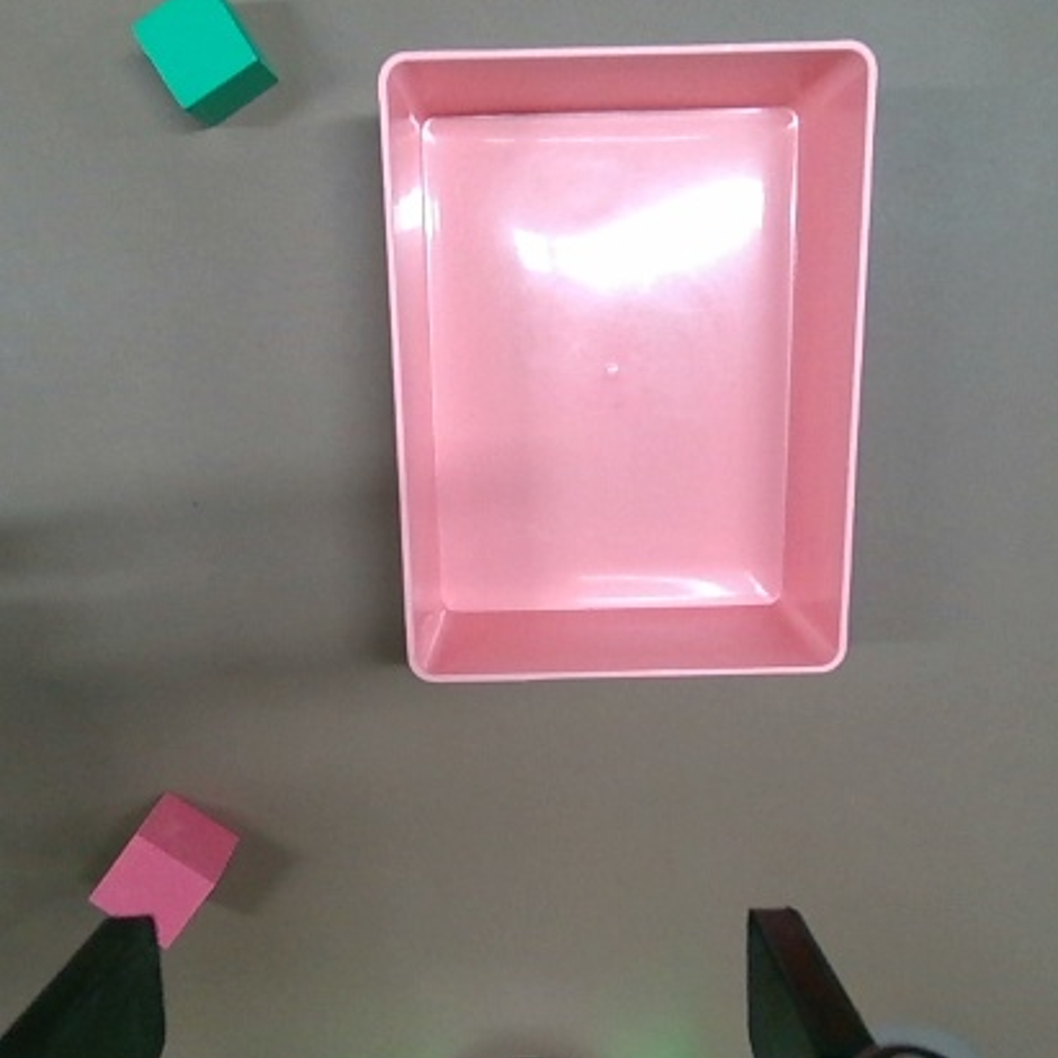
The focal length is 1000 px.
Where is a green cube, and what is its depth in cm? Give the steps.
Position in the image: (191, 37)
Edge pixels: (162, 80), (244, 25)
Span in pixels = √((244 − 162)² + (80 − 25)²) = 99 px
Physical span ≈ 5.2 cm
Distance from the camera = focal length × physical span / span in pixels = 1000 × 5.2 / 99 = 52.5 cm
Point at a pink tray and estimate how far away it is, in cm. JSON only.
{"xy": [631, 225], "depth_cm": 58.6}
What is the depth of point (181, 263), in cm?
59.4
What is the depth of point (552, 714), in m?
0.66
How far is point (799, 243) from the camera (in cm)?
58.3
